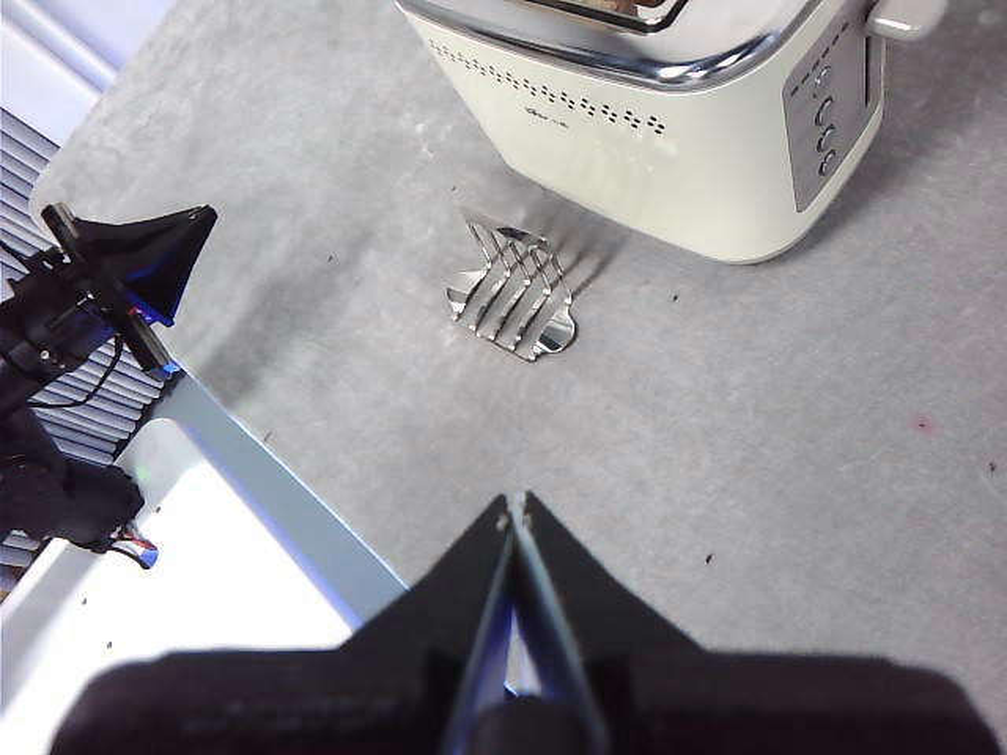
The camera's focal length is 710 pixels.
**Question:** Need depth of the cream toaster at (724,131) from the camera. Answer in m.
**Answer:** 0.319 m

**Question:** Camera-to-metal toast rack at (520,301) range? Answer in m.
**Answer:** 0.504 m

